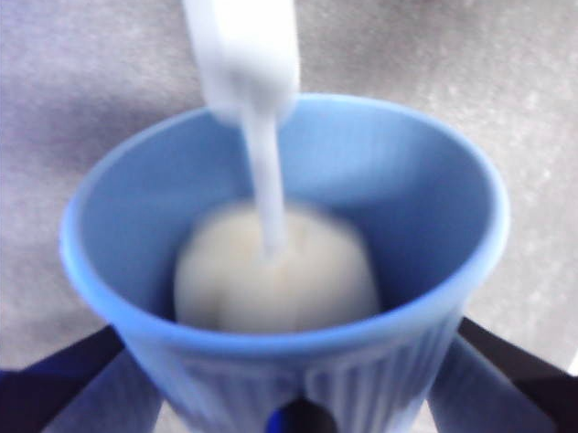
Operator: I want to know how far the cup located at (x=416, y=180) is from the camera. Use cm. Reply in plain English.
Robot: The estimated depth of the cup located at (x=416, y=180) from the camera is 9.8 centimetres.
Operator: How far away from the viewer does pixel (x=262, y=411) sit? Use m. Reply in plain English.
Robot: Looking through the camera, pixel (x=262, y=411) is about 0.063 metres away.
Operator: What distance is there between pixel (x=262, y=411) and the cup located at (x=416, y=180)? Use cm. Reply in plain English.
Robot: Measured point to point, pixel (x=262, y=411) and the cup located at (x=416, y=180) are 6.2 centimetres apart.
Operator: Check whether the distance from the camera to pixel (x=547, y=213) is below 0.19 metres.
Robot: no
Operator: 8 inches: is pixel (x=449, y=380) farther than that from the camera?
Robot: no
